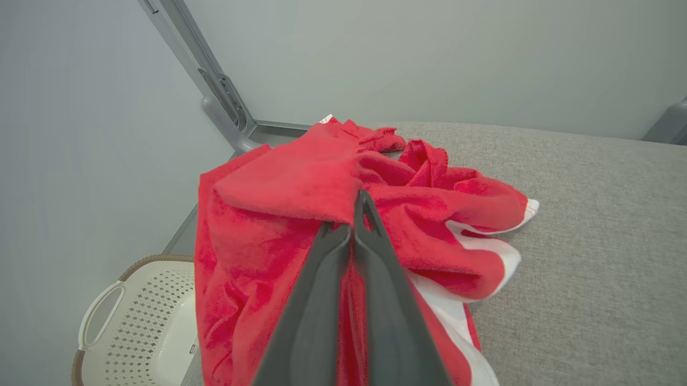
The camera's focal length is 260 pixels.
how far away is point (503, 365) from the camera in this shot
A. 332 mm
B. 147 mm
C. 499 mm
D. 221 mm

B. 147 mm

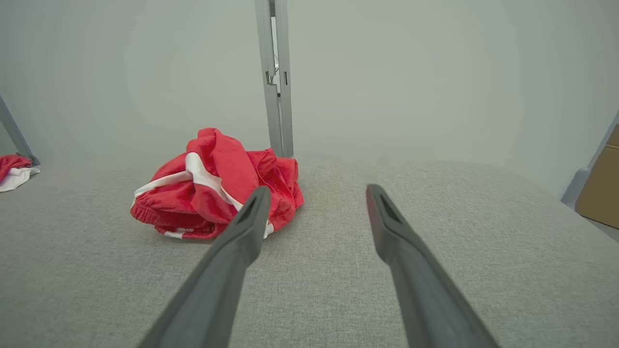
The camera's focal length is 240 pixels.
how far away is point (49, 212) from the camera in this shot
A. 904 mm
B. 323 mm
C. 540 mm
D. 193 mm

B. 323 mm

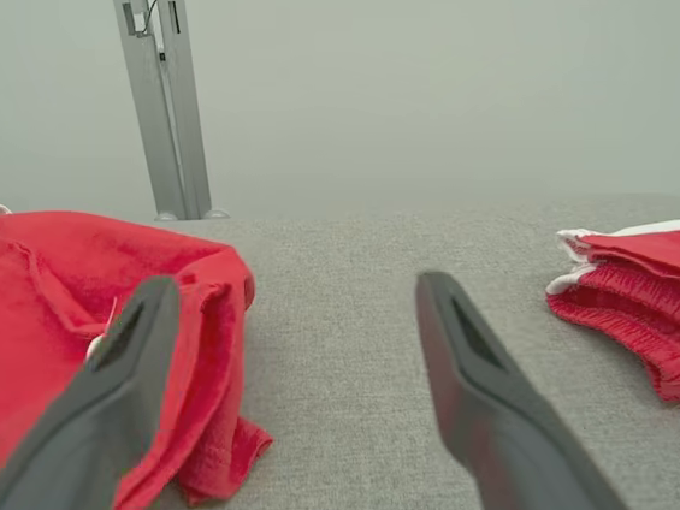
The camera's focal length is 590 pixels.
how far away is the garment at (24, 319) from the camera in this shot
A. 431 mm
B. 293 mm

B. 293 mm

